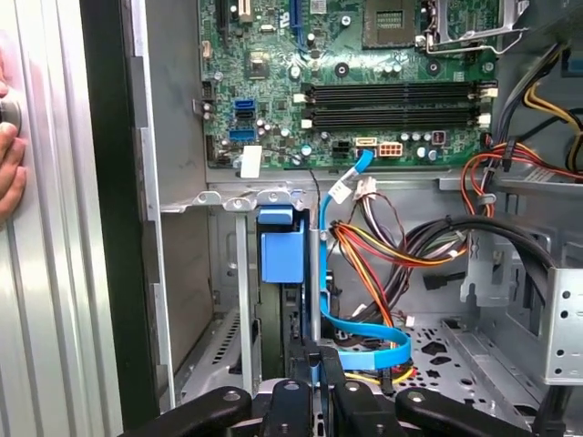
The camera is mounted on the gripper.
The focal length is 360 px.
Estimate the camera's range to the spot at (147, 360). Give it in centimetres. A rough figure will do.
18 centimetres
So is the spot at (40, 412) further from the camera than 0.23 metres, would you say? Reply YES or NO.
YES
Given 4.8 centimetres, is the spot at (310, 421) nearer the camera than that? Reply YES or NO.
NO
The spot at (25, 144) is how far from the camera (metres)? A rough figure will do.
0.35 metres
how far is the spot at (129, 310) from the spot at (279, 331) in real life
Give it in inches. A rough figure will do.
3 inches
